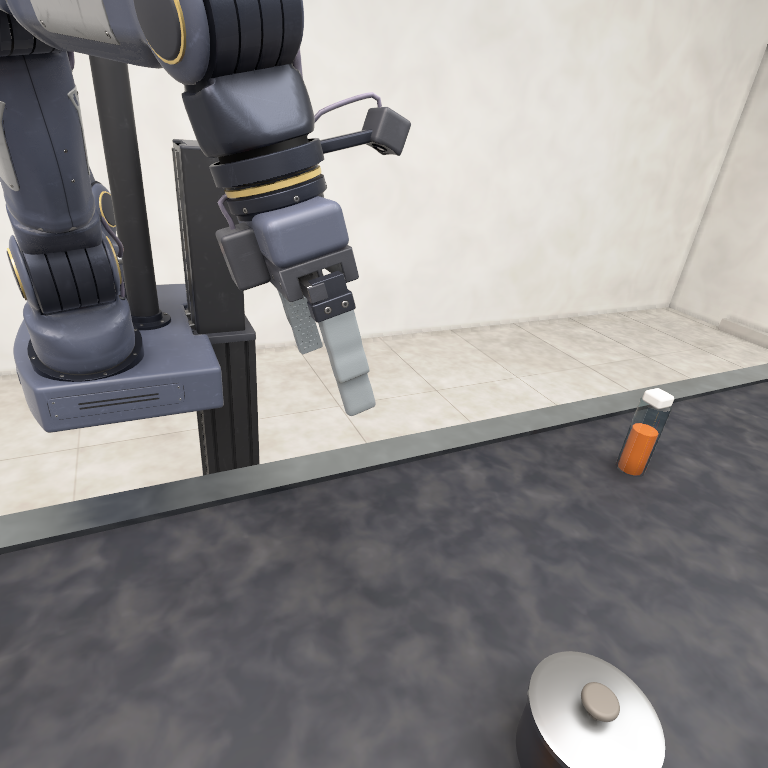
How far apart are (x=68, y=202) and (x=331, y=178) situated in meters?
2.496

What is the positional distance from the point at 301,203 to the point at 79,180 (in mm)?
414

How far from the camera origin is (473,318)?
3.816m

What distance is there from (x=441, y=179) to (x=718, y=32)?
7.864 ft

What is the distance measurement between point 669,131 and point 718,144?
0.638 metres

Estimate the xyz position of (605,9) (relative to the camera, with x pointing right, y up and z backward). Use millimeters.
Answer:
(1383, 2338, -3112)

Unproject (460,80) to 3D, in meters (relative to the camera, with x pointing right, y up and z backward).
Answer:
(0.449, 1.782, -2.926)

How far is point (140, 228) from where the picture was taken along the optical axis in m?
0.864

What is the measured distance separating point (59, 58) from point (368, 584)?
641 millimetres

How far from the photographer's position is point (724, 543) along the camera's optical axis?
2.364ft

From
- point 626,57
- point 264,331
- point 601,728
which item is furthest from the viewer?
point 626,57

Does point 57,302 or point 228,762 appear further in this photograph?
point 57,302

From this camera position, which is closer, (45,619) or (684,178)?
(45,619)

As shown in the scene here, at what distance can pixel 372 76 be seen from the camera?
2709 millimetres

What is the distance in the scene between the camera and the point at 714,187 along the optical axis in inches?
169.01

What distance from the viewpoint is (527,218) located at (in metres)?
3.599

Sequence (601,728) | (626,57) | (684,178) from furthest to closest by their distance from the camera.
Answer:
(684,178) > (626,57) > (601,728)

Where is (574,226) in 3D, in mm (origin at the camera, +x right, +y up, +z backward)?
(1462, 1209, -3826)

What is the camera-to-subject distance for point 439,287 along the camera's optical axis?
3.546m

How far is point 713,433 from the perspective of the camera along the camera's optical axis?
0.998 metres

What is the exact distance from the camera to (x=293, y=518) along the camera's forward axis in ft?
2.253

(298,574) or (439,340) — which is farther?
(439,340)

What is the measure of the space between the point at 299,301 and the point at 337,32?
9.005ft
